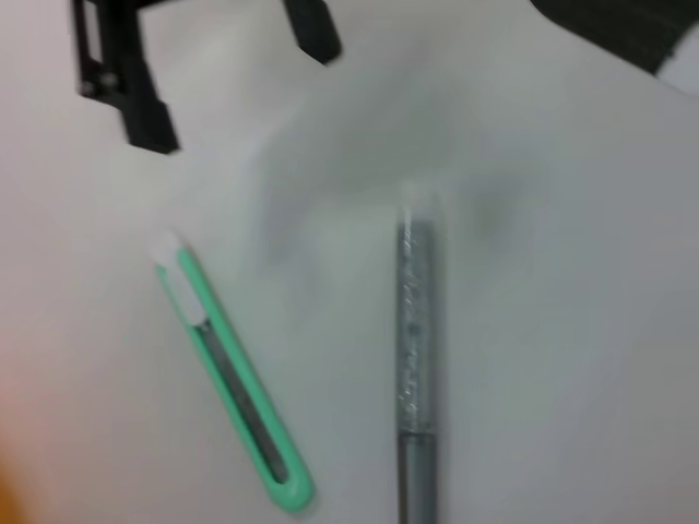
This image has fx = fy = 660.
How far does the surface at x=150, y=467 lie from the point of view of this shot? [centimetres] Close to 26.5 centimetres.
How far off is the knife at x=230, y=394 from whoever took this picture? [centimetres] I'd say 25.7 centimetres.
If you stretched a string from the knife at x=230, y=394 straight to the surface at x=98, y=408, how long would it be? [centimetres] It comes to 6.4 centimetres.
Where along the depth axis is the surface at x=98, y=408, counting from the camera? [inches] Close to 11.0 inches.
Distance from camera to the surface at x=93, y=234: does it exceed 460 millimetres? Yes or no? no
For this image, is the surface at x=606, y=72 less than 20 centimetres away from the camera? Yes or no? no
